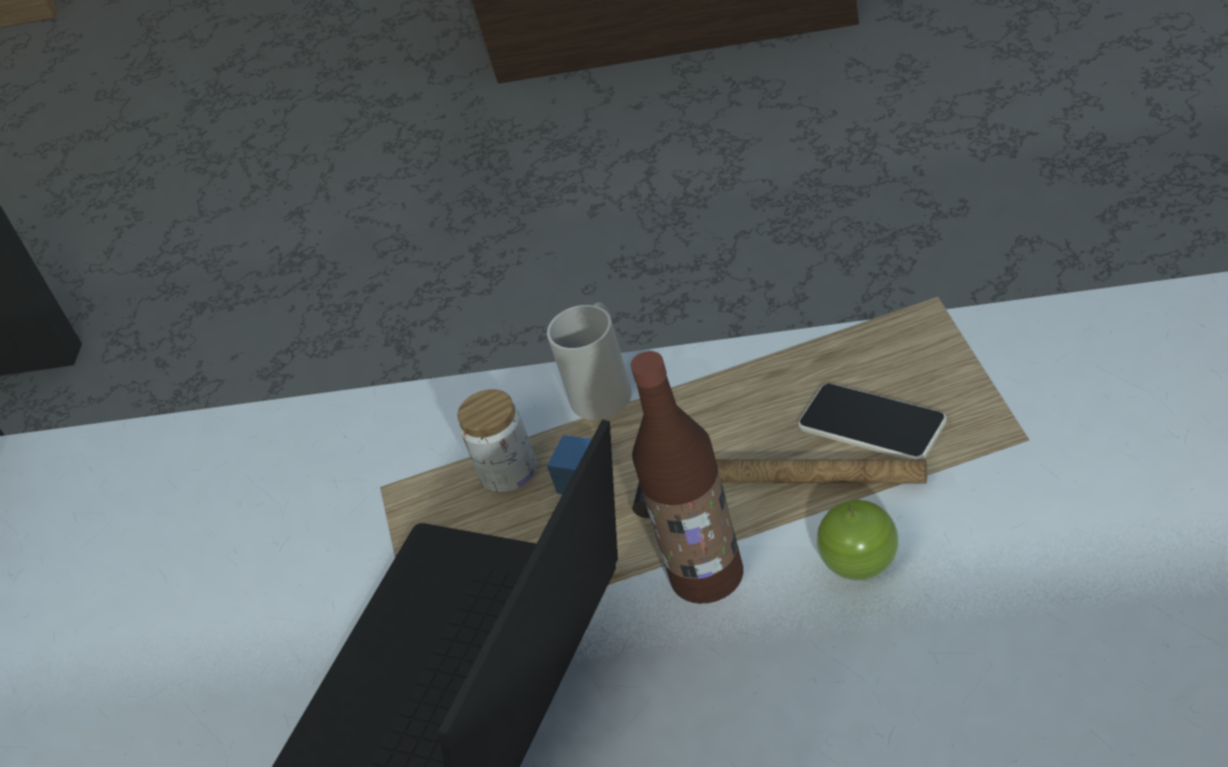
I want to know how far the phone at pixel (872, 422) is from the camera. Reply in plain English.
The phone at pixel (872, 422) is at a depth of 1.84 m.
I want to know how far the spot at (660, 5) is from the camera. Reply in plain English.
The spot at (660, 5) is at a depth of 3.48 m.
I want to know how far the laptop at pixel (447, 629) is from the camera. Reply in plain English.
The laptop at pixel (447, 629) is at a depth of 1.75 m.
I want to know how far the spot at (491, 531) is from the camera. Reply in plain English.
The spot at (491, 531) is at a depth of 1.85 m.
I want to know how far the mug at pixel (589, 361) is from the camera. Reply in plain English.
The mug at pixel (589, 361) is at a depth of 1.88 m.
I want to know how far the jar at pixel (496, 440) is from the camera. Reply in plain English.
The jar at pixel (496, 440) is at a depth of 1.83 m.
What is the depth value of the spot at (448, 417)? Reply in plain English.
The distance between the lens and the spot at (448, 417) is 2.00 m.
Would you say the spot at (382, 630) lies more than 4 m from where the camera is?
Nope.
